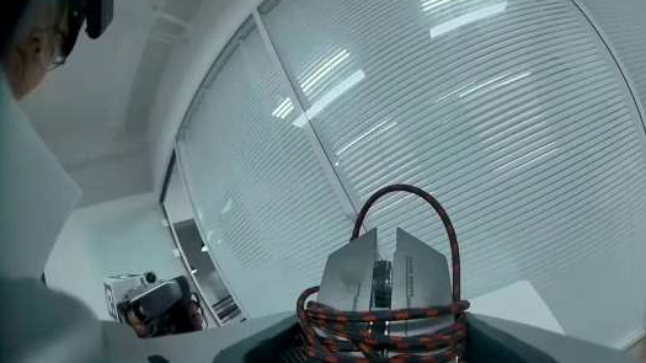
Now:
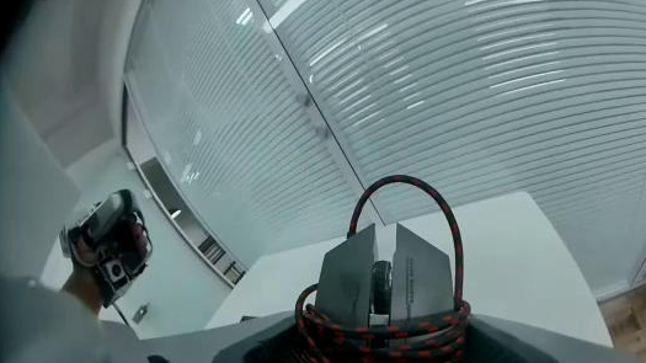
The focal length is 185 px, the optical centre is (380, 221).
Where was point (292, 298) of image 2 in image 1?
hidden
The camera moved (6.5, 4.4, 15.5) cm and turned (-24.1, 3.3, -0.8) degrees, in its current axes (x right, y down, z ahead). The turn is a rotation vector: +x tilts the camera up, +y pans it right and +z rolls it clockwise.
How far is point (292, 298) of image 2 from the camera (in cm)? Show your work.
Match in image 1: hidden, so can't triangulate
Estimated depth: about 47.7 cm
